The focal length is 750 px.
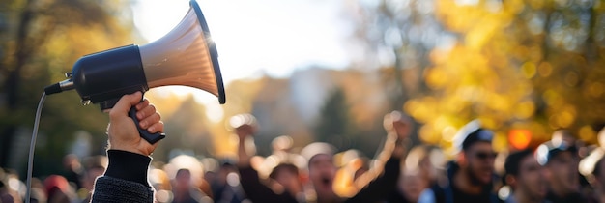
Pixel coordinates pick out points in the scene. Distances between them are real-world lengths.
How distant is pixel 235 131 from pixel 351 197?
1.00 m

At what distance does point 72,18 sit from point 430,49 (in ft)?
48.4

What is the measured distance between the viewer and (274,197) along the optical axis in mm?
5711

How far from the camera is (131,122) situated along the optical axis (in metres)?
2.04

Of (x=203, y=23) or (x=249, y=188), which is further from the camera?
(x=249, y=188)

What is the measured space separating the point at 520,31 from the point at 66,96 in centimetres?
1122

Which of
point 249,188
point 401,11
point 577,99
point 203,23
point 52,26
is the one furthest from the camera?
point 401,11

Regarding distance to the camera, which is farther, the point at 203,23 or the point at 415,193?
the point at 415,193

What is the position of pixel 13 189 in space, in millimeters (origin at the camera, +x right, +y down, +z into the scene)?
(-1762, 538, 4578)

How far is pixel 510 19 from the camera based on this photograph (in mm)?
14242

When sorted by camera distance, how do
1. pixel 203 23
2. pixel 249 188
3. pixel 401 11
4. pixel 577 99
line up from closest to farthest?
pixel 203 23
pixel 249 188
pixel 577 99
pixel 401 11

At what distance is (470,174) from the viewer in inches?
207

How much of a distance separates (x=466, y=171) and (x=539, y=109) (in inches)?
395

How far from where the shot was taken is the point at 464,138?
5434mm

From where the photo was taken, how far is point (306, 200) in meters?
5.65

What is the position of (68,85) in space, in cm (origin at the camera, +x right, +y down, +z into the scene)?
(-71, -5, 228)

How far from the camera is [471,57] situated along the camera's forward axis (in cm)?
1559

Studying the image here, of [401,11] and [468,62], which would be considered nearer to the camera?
[468,62]

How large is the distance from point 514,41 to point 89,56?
514 inches

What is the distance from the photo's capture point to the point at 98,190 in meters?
1.94

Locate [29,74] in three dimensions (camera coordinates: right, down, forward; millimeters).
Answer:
(-6126, -596, 16875)

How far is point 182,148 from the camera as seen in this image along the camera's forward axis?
163 feet

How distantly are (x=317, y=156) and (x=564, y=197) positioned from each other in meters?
1.89
